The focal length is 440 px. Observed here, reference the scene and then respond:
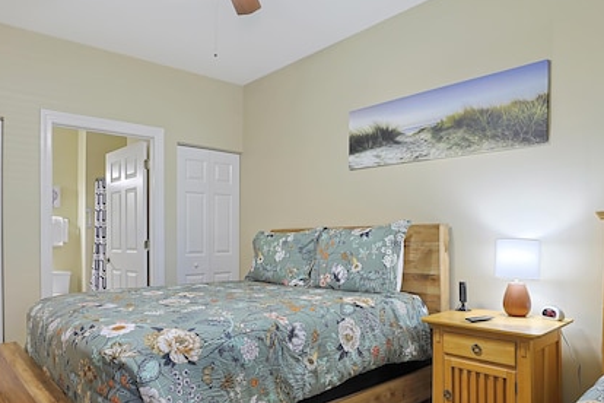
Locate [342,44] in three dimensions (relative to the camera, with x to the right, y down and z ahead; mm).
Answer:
(300, -1259, 3792)

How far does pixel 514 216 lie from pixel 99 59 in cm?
334

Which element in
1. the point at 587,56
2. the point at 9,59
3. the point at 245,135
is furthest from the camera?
the point at 245,135

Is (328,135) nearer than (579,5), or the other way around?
(579,5)

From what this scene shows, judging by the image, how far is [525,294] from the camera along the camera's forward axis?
8.39ft

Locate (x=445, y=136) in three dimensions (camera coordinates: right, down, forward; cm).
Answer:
(93, -42, 313)

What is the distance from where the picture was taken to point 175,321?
1.71 metres

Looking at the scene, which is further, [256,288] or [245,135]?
[245,135]

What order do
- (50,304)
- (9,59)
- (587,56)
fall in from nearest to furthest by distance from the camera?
1. (50,304)
2. (587,56)
3. (9,59)

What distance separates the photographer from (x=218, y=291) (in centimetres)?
276

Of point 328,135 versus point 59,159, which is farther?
point 59,159

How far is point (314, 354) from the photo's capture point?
6.57ft

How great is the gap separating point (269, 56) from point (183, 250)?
1.94 meters

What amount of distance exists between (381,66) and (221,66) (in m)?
1.53

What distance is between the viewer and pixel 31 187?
10.5ft

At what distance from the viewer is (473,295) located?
2.95m

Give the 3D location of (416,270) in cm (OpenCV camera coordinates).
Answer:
(74, 47, 302)

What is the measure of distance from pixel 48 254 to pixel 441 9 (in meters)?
3.34

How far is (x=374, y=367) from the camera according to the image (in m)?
2.30

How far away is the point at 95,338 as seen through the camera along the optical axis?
1.50 m

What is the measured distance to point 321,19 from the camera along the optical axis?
3419 mm

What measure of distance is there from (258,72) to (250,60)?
0.30m

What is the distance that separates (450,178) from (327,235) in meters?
0.88
